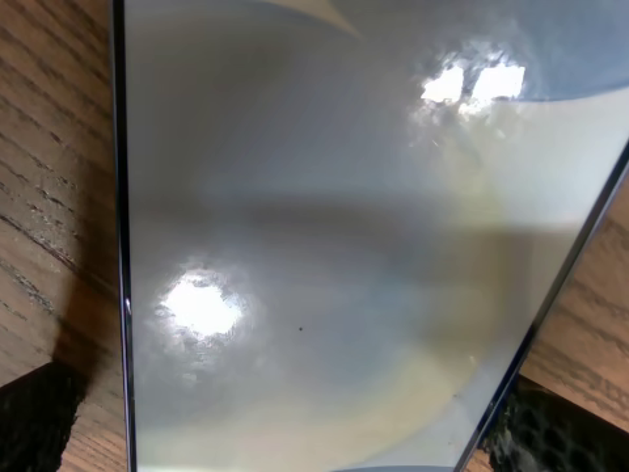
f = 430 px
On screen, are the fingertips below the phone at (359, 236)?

yes

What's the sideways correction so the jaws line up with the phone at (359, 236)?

right 1.5 centimeters

